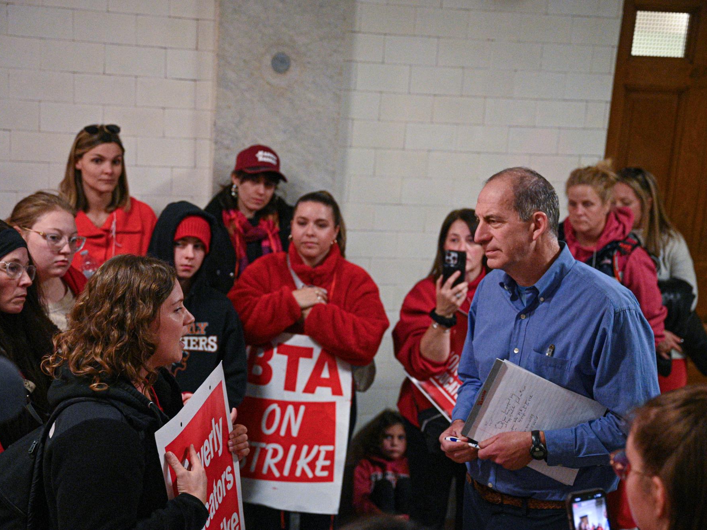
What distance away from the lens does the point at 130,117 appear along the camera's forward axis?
4.68 meters

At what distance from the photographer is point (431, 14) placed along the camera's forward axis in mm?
4842

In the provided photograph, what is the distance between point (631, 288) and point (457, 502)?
4.97 feet

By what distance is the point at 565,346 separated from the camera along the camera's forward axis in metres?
2.19

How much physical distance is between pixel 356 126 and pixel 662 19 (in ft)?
8.17

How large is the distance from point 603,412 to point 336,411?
154cm

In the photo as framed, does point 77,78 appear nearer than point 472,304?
No

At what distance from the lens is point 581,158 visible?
5160mm

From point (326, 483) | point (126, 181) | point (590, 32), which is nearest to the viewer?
point (326, 483)

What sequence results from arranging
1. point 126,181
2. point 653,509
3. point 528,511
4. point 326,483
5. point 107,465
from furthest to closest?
point 126,181 → point 326,483 → point 528,511 → point 107,465 → point 653,509

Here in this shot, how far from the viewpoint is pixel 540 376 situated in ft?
7.32

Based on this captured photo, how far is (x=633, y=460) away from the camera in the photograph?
4.55ft

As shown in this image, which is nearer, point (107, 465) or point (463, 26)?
point (107, 465)

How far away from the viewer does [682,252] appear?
4.31m

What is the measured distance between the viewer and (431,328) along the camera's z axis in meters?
3.22

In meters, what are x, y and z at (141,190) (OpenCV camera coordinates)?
(-1.51, -0.53, 4.77)

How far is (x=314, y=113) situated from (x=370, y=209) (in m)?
0.84

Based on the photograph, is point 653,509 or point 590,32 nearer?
point 653,509

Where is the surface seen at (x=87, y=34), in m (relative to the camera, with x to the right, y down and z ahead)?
(-1.80, -1.56, 4.53)

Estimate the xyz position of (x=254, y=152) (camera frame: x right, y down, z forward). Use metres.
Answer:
(-0.64, -0.72, 4.29)

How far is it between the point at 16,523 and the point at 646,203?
3832mm

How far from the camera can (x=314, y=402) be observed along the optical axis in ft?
11.2

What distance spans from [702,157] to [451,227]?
2871 mm
